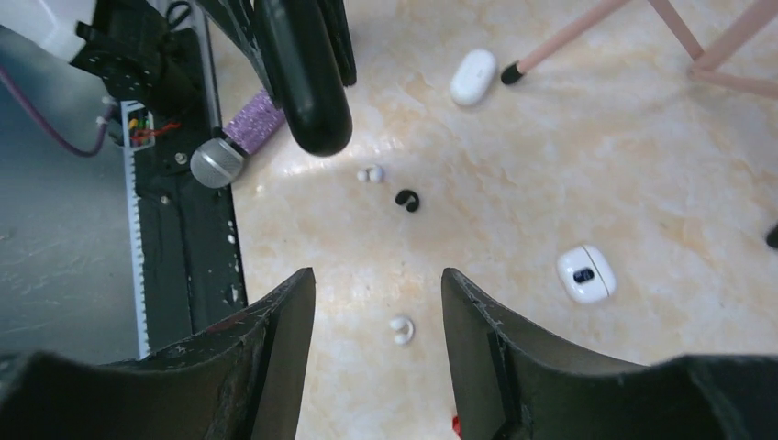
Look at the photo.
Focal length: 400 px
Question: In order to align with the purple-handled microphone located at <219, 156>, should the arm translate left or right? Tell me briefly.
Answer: Left, as far as I can tell.

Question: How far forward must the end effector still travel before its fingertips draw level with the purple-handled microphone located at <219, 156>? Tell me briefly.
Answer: That'd be 25.3 cm.

